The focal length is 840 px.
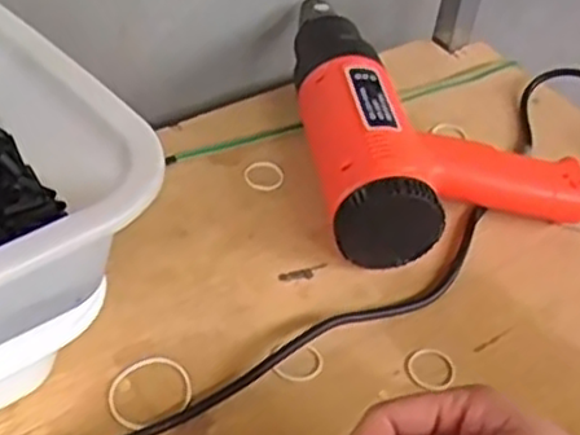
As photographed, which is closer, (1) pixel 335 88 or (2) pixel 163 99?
(1) pixel 335 88

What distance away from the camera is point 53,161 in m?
0.44

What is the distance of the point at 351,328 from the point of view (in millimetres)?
510

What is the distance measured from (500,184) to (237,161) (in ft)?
0.62

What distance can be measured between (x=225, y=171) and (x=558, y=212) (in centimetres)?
23.9

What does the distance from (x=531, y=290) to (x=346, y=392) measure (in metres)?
0.15

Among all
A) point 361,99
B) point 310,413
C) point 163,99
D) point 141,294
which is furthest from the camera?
point 163,99

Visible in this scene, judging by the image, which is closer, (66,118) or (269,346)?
(66,118)

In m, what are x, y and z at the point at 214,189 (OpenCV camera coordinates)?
(-0.054, -0.020, 0.601)

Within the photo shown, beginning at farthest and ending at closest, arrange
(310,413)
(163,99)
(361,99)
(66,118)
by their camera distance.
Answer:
(163,99) > (361,99) > (310,413) > (66,118)

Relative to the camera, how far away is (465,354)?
51.4 cm

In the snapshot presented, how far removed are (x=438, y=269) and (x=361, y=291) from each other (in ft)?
0.18

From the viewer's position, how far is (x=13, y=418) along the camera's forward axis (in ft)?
1.48

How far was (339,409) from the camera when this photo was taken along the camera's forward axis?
1.567ft

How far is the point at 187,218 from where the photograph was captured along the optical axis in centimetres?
57.8

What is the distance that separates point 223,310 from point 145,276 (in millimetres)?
55

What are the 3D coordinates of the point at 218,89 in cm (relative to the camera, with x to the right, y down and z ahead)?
(-6.5, -11.5, 76.2)

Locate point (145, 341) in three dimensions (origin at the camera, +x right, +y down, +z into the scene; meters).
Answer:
(-0.085, 0.073, 0.499)

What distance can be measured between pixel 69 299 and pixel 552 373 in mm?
291

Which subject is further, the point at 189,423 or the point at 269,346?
the point at 269,346

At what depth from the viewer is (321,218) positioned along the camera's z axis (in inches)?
22.87

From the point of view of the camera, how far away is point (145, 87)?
706 mm

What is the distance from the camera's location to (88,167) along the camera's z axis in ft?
1.36
